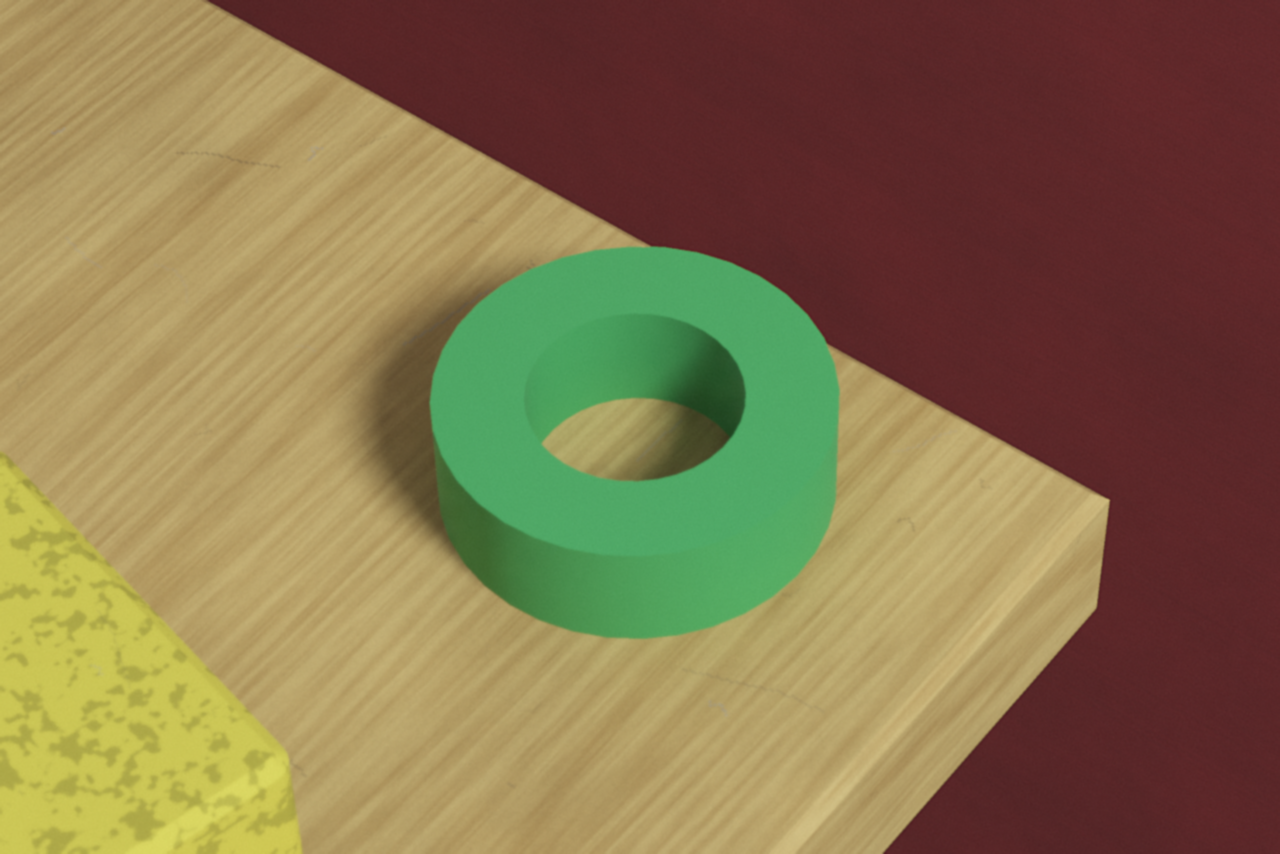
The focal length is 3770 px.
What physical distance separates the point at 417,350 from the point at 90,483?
5.4 centimetres

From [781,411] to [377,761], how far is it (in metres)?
0.08

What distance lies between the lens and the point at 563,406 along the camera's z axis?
563 millimetres

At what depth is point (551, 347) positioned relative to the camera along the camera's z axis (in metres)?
0.55

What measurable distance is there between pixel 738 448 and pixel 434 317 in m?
0.07

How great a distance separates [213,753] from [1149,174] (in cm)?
52.0

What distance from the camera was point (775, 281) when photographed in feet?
3.57

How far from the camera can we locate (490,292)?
1.912ft

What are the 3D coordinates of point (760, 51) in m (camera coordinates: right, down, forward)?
(0.033, -0.102, 1.024)

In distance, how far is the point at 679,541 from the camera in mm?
526

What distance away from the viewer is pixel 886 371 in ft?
3.55

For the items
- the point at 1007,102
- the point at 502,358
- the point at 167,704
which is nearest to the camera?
the point at 167,704

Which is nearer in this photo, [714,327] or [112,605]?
[112,605]

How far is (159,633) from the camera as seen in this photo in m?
0.49

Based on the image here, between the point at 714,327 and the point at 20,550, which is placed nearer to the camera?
the point at 20,550

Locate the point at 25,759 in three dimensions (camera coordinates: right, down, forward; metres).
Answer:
(-0.078, 0.042, 0.479)

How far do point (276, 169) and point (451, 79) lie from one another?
1.748 ft

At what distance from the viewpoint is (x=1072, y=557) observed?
555 mm

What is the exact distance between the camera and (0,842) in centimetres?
47.0

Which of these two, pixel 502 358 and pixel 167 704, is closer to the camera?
pixel 167 704

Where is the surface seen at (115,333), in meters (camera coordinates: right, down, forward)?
(-0.080, -0.014, 0.579)

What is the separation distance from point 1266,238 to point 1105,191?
0.158ft

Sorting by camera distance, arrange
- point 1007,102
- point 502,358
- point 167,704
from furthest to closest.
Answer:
point 1007,102, point 502,358, point 167,704
